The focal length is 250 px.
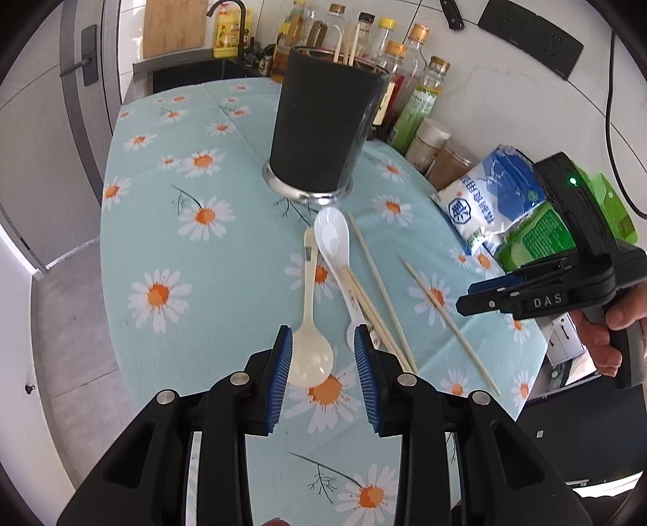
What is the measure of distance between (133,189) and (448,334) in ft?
1.345

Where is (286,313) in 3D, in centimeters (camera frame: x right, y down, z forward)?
(-3.3, 3.6, 20.9)

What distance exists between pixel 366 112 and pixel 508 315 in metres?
0.314

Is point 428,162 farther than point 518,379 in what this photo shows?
Yes

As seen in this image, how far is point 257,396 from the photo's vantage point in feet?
0.237

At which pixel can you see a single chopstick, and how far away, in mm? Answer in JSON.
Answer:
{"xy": [450, 323], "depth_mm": 244}

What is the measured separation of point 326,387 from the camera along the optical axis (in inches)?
7.20

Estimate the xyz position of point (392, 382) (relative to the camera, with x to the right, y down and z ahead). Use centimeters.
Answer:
(2.3, 3.9, 7.9)

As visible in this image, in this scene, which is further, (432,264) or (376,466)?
(432,264)

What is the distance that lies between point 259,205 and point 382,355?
22.5 cm

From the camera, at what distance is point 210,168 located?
0.281m

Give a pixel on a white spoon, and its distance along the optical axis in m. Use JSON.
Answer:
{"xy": [334, 239], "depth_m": 0.243}

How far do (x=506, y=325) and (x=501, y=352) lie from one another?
0.046m

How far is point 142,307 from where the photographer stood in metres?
0.174

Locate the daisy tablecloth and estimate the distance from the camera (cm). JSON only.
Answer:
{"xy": [194, 283], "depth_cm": 20.0}

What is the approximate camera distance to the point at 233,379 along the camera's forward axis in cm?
7.5

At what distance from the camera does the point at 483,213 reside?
310mm

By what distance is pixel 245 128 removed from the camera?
0.354m

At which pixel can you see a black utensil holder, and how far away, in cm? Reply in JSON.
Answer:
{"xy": [316, 121], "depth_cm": 20.8}

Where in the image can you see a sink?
(194, 73)

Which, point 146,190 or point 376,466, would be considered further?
point 146,190

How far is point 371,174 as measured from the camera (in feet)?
1.162

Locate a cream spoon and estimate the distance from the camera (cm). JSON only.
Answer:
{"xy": [309, 324], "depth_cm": 20.6}
